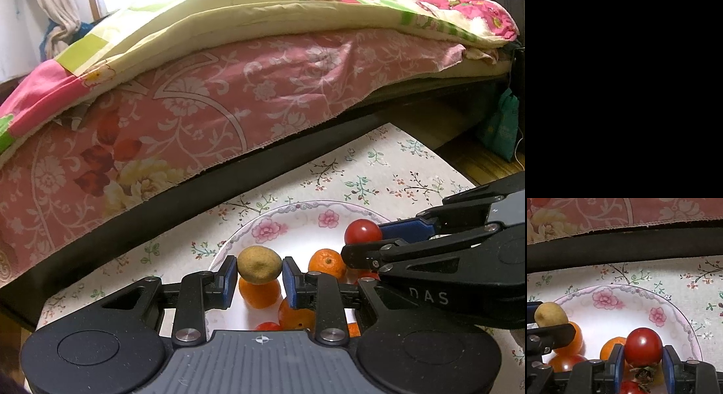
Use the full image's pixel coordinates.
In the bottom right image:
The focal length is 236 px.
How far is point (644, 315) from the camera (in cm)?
21.0
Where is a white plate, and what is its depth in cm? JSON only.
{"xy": [606, 304], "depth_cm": 22.6}
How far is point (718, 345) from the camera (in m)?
0.190
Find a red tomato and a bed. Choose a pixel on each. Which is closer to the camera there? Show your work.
Red tomato: pixel (643, 346), depth ~ 13.1 cm
Bed: pixel (670, 246), depth ~ 25.9 cm
Depths: 13.1 < 25.9
Closer to the camera: red tomato
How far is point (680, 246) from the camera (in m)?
0.257
